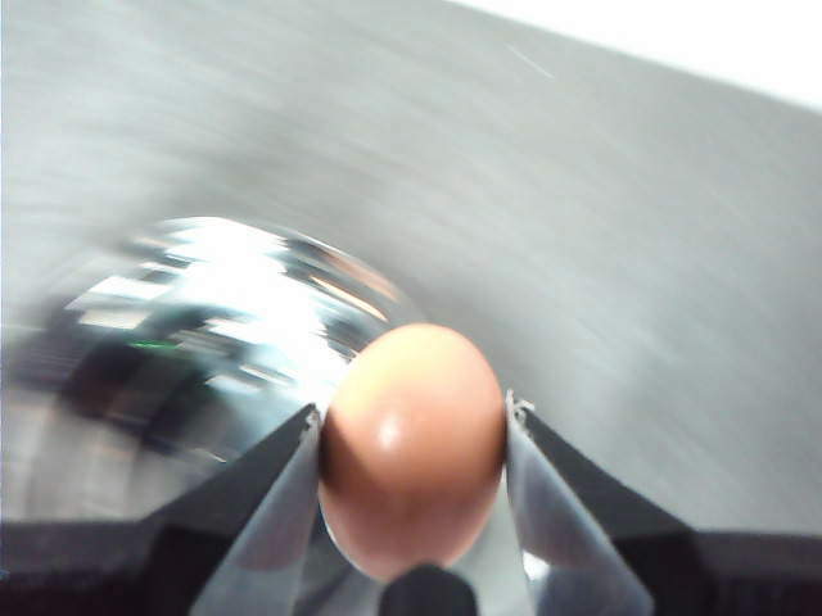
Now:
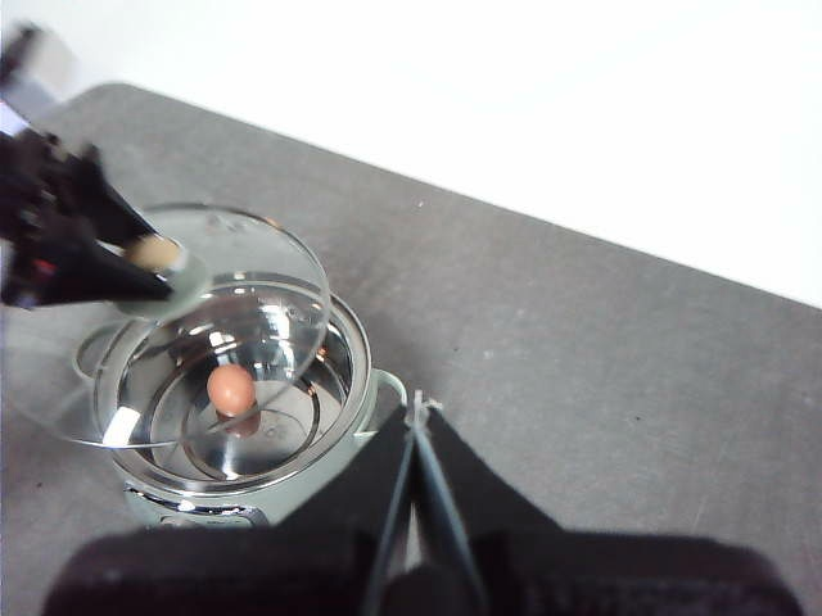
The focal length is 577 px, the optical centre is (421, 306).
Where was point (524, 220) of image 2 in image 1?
[726, 84]
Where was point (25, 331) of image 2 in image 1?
out of view
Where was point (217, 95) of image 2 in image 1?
out of view
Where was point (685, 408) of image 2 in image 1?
out of view
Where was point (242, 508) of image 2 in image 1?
out of view
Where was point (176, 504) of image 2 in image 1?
out of view
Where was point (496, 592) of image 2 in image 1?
on the gripper
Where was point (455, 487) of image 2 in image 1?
on the gripper
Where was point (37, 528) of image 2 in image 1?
out of view
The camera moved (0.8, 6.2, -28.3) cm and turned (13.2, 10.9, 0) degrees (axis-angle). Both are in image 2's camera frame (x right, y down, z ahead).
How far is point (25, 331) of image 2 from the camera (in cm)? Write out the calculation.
Same point in image 1: out of view, so can't triangulate
Depth: about 67.8 cm
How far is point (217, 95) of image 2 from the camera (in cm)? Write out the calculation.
Same point in image 1: out of view, so can't triangulate
Depth: about 97.3 cm
